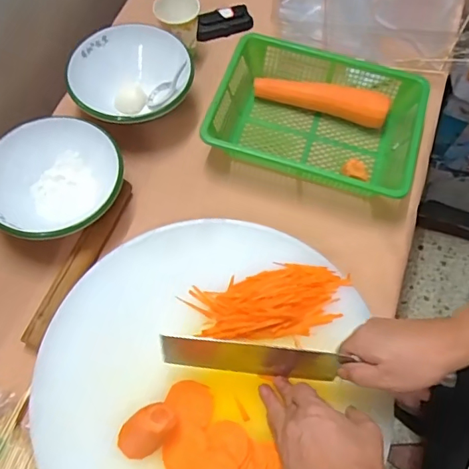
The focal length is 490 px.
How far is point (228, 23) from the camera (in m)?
0.875
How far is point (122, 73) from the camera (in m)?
0.751
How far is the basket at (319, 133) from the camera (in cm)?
77.1
